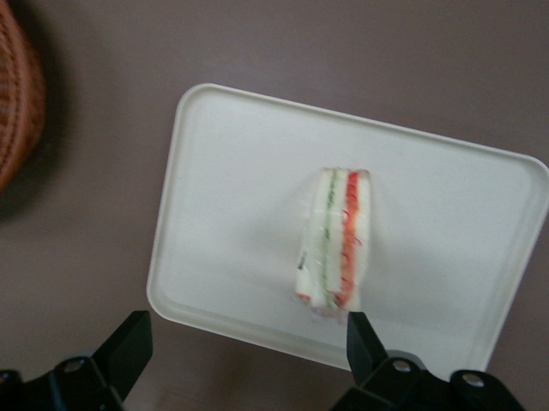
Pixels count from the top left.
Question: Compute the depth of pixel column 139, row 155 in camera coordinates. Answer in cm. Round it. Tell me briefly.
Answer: The depth of pixel column 139, row 155 is 37 cm.

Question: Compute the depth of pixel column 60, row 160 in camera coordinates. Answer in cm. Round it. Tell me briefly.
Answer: The depth of pixel column 60, row 160 is 38 cm.

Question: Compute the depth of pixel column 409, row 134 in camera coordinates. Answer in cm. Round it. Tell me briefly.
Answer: The depth of pixel column 409, row 134 is 33 cm.

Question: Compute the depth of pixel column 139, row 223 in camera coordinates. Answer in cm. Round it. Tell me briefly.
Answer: The depth of pixel column 139, row 223 is 38 cm.

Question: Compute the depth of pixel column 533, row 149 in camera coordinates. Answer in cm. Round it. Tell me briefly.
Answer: The depth of pixel column 533, row 149 is 32 cm.

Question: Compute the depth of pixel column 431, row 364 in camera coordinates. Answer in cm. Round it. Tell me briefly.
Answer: The depth of pixel column 431, row 364 is 37 cm.

